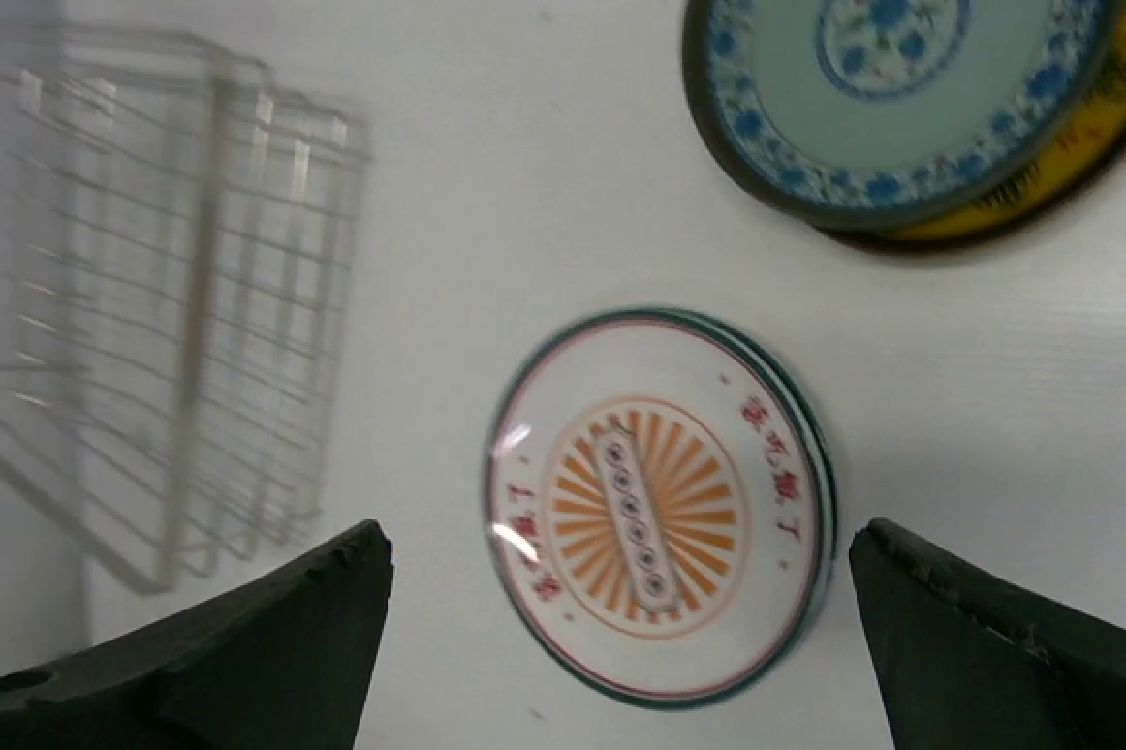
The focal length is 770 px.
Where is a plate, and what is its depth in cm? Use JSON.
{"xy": [873, 86], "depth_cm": 27.6}
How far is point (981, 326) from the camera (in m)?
0.282
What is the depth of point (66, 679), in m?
0.074
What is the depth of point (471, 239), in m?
0.421
